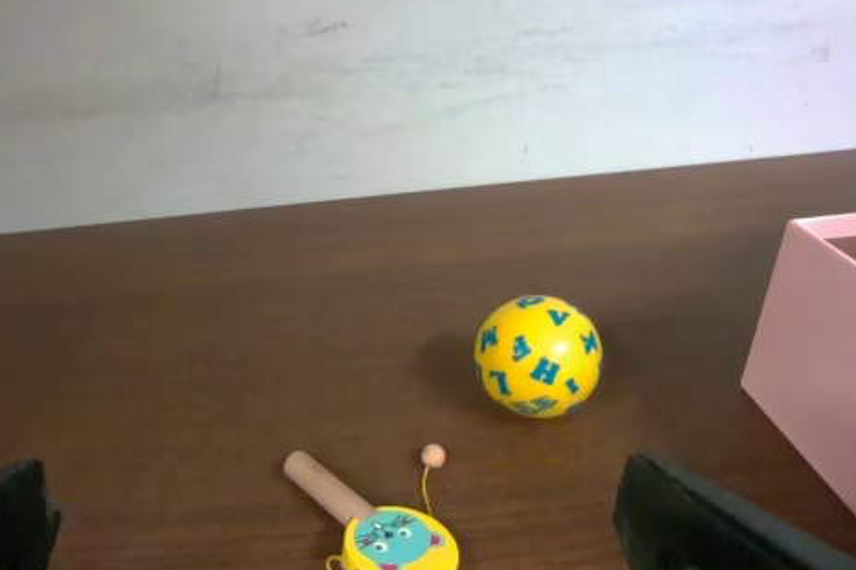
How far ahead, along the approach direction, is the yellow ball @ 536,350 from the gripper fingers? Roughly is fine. about 7in
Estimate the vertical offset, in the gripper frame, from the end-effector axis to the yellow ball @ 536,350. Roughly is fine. down: 4in
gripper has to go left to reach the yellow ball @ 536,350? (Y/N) N
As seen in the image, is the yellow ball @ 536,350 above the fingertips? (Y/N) Y
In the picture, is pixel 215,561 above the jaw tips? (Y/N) N
